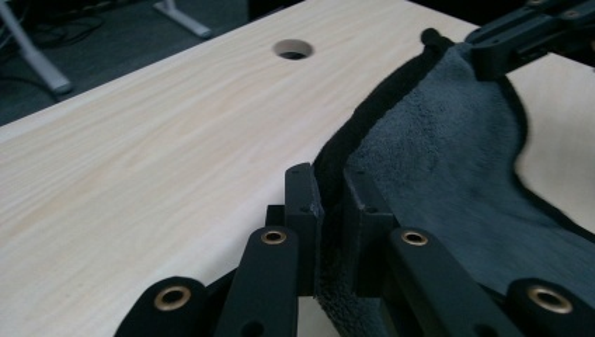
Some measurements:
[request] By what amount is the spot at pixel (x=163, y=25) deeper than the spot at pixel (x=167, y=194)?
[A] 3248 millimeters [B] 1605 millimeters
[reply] [B]
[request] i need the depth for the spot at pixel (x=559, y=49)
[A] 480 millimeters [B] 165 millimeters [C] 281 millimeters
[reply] [B]
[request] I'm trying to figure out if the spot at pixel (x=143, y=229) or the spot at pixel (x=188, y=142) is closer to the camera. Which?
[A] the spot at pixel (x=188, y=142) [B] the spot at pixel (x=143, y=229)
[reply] [B]
